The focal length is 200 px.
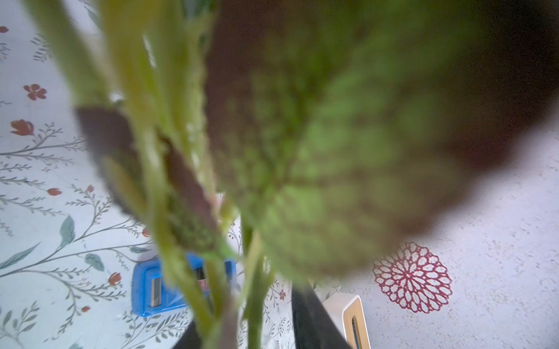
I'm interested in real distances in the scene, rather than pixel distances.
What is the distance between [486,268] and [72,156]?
762 mm

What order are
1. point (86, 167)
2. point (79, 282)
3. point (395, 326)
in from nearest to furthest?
point (79, 282)
point (86, 167)
point (395, 326)

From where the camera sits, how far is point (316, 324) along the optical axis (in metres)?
0.061

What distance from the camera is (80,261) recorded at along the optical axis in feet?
0.640

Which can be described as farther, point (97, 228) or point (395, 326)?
point (395, 326)

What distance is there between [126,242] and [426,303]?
2.219 feet

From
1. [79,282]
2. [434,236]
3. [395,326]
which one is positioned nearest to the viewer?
[79,282]

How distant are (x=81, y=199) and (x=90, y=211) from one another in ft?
0.048

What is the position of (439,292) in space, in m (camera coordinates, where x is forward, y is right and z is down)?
(0.482, 0.431, 0.277)

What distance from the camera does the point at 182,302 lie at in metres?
0.225

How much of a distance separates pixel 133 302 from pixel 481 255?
668mm

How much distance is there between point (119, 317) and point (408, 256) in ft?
2.066

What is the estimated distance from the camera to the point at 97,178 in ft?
0.722

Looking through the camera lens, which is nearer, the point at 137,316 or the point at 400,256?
the point at 137,316

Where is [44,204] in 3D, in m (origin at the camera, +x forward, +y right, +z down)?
(0.187, -0.212, 0.029)

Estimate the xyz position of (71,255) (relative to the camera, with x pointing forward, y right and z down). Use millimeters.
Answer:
(192, -191, 76)

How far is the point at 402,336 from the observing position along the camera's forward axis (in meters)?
0.531

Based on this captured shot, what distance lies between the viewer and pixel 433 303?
49.0 centimetres

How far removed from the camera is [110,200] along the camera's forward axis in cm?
22.3

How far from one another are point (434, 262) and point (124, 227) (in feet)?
2.170

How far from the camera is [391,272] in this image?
549 mm

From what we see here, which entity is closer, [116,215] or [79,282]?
[79,282]

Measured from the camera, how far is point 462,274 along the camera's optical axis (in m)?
0.456
